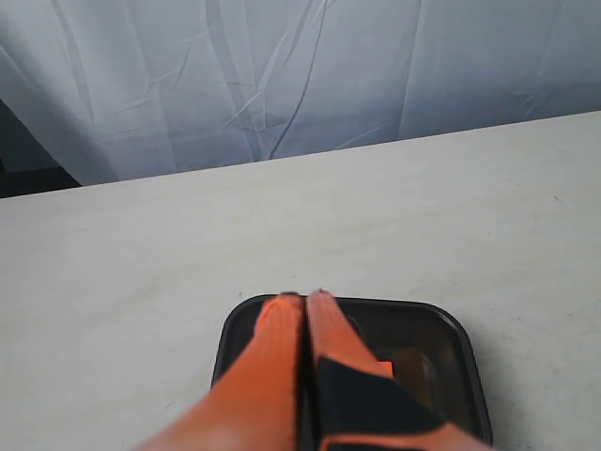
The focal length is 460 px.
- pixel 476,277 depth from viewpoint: 56.0 centimeters.
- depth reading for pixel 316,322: 9.8 centimeters.
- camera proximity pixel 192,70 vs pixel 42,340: Pixel 42,340.
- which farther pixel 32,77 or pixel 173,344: Pixel 32,77.
